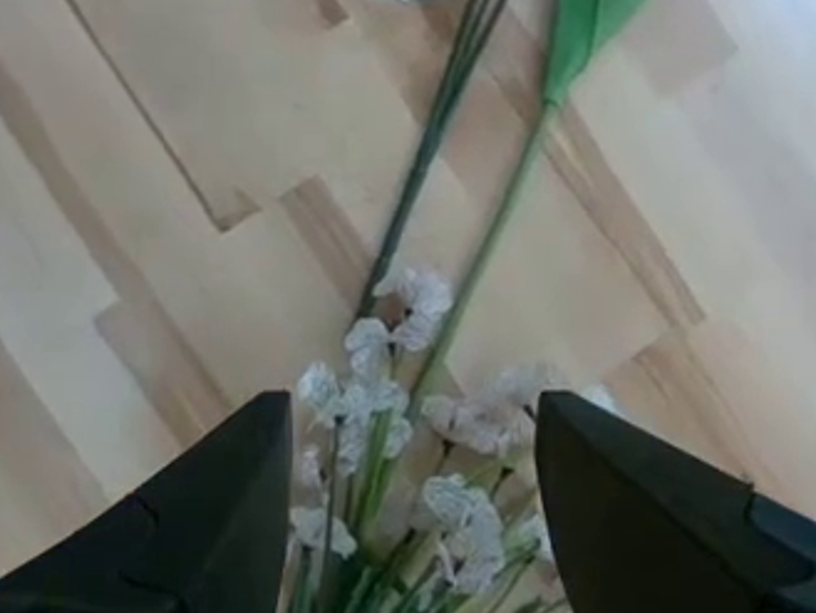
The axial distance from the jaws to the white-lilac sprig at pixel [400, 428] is 6.6 inches.
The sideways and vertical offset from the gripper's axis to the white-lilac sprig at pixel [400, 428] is 0.2 inches right and 3.8 inches down.
